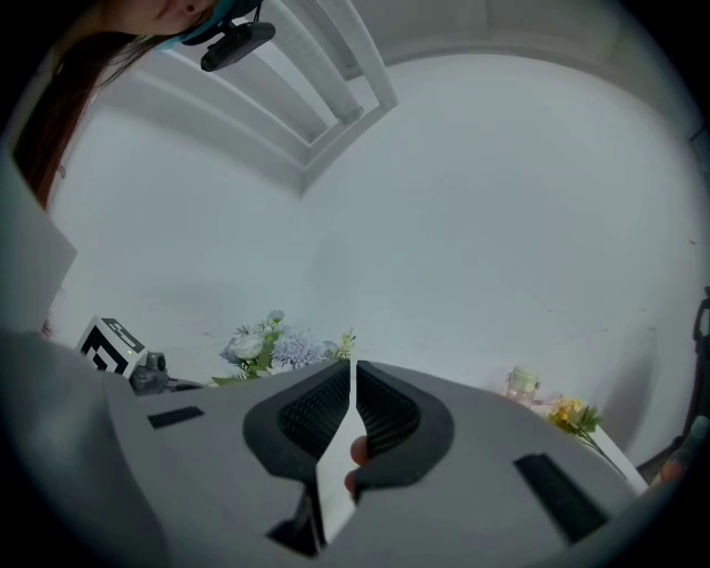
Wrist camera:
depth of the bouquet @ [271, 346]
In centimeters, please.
Maybe 17.9 cm.
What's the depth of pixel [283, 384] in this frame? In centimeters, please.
It's about 7.0 cm away.
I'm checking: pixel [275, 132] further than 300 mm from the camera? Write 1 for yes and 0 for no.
1
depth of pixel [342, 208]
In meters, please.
Its depth is about 0.675 m.
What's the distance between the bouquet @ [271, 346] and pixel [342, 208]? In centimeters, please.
It's about 63.0 cm.
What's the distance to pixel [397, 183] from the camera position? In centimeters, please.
About 56.9 cm from the camera.
